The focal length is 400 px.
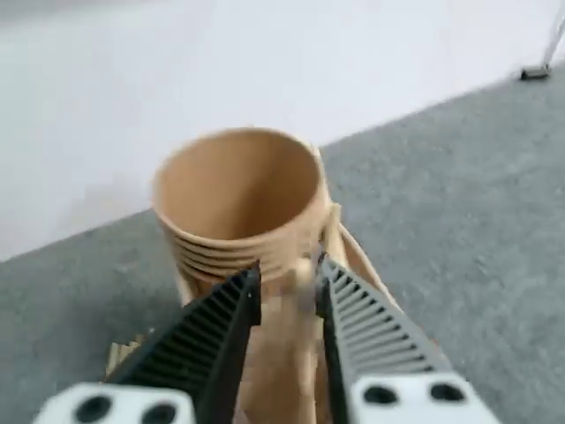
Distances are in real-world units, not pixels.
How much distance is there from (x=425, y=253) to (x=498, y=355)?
0.336 feet

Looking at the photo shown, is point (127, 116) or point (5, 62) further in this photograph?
point (127, 116)

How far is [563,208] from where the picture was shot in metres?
0.38

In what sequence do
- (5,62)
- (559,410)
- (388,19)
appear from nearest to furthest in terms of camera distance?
(559,410) → (5,62) → (388,19)

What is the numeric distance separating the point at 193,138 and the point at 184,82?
0.195 ft

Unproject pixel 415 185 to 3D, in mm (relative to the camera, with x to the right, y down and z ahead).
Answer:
(143, -30, 429)

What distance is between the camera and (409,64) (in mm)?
489

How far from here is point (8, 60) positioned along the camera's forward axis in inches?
12.76

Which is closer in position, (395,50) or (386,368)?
(386,368)

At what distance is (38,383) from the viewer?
12.27 inches

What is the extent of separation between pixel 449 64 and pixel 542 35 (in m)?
0.16

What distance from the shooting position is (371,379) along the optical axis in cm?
7.7

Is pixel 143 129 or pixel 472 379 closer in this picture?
pixel 472 379

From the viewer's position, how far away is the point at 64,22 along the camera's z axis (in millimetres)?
325

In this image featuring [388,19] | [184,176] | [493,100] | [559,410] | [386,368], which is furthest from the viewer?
[493,100]

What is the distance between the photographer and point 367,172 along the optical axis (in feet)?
1.49

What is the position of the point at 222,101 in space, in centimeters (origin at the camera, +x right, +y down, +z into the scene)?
(-6.2, -11.7, 41.9)

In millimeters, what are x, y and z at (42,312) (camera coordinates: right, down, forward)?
(-217, 90, 364)

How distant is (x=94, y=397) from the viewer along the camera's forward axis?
7.3 cm

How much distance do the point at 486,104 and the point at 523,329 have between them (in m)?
0.34

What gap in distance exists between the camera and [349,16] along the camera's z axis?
0.42m

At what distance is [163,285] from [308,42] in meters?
0.29

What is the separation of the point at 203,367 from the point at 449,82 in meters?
0.55
